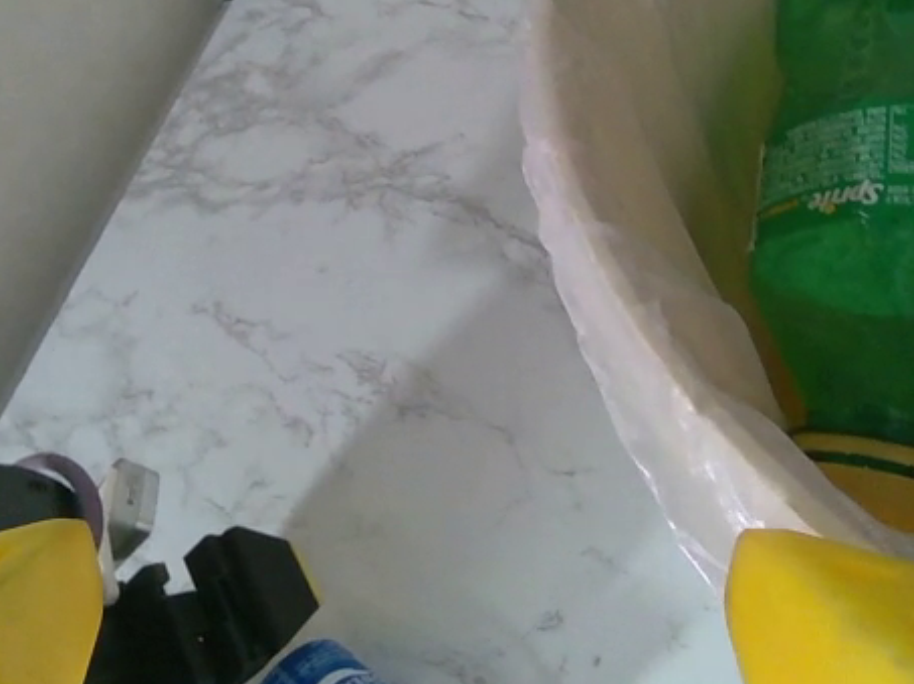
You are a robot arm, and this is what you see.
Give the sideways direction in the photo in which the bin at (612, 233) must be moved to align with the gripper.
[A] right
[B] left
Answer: [B] left
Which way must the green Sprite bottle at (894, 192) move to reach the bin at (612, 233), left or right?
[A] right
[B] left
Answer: [B] left
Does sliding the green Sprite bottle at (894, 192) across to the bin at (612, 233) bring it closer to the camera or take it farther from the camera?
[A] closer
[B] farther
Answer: [A] closer
